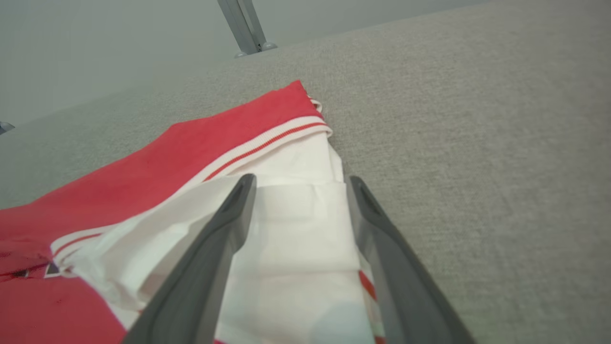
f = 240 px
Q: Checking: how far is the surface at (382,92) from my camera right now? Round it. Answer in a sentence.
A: From the lens, the surface at (382,92) is about 16 centimetres away.
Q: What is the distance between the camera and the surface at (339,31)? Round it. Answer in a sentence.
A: Measured from the camera, the surface at (339,31) is 52 centimetres away.
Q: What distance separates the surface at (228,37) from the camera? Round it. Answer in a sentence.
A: From the lens, the surface at (228,37) is about 53 centimetres away.
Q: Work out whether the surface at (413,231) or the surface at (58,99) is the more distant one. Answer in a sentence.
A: Of the surface at (413,231) and the surface at (58,99), the camera is farther from the surface at (58,99).
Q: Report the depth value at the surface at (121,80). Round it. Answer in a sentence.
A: The estimated depth of the surface at (121,80) from the camera is 62 centimetres.
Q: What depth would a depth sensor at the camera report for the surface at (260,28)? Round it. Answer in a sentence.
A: Seen from the camera, the surface at (260,28) lies at a depth of 53 centimetres.
